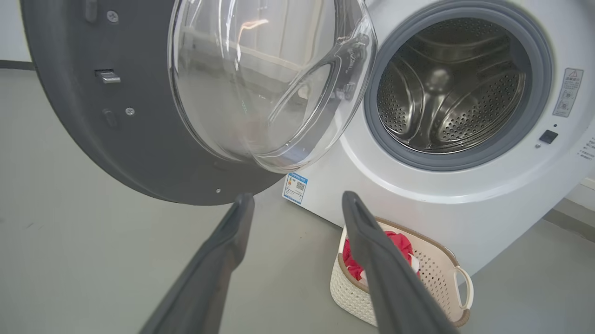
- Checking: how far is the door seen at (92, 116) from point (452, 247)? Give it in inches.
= 28.4
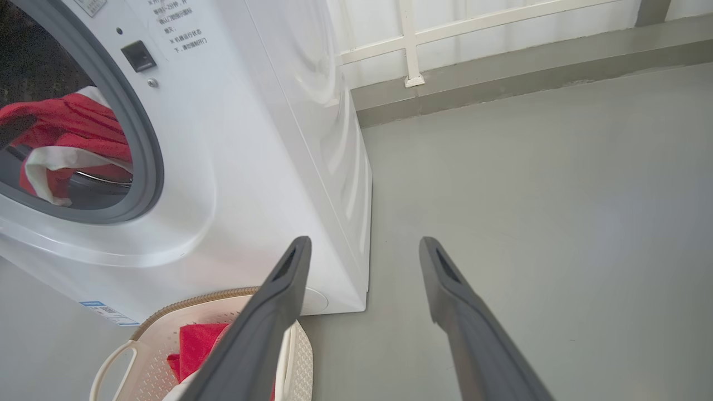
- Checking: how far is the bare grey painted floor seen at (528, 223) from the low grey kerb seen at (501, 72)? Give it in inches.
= 25.5
